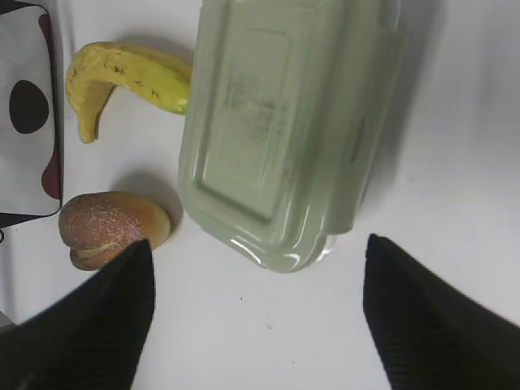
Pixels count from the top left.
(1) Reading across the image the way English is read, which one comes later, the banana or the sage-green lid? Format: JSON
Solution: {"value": "the sage-green lid"}
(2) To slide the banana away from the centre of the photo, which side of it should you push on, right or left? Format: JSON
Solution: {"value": "right"}
